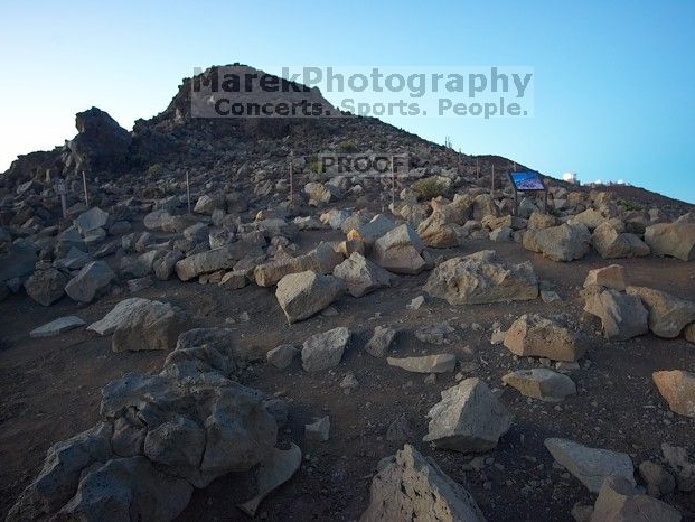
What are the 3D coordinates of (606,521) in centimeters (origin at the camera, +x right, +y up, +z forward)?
(126, -127, 235)

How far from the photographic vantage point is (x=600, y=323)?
4.52 metres

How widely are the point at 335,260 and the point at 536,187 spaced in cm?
541

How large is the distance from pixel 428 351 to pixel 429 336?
0.21 m

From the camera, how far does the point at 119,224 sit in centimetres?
1220

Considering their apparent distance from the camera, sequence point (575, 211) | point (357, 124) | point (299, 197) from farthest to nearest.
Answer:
point (357, 124) → point (299, 197) → point (575, 211)

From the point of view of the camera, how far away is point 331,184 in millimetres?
15390

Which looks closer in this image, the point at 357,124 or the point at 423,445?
the point at 423,445

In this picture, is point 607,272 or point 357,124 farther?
point 357,124

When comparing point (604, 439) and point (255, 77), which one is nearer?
point (604, 439)

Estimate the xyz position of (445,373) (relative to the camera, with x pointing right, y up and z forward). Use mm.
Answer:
(819, -934, 4039)

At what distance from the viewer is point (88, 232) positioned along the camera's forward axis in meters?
11.8

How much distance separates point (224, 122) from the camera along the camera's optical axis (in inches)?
1274

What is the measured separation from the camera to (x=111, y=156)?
79.7ft

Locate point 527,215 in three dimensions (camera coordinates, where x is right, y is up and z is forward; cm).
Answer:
(409, 103, 1097)

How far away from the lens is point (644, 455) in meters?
3.06

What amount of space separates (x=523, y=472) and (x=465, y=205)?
7984 mm

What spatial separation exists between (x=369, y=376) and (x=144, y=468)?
6.38 ft

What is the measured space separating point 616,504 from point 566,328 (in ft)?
6.08

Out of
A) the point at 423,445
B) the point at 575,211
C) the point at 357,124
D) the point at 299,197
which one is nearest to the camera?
the point at 423,445

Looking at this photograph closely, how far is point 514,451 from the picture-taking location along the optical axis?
10.2 feet

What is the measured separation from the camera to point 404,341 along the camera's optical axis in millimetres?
4638

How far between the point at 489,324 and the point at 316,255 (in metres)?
2.45
